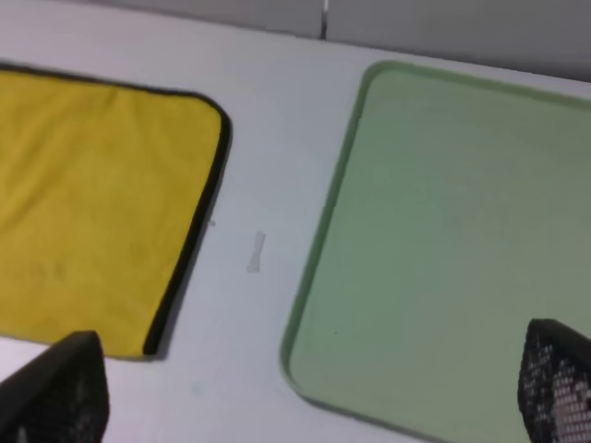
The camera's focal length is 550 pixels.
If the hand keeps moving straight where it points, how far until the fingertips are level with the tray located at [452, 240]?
The approach-axis offset between the TCP and the tray located at [452, 240] is 35.6 centimeters.
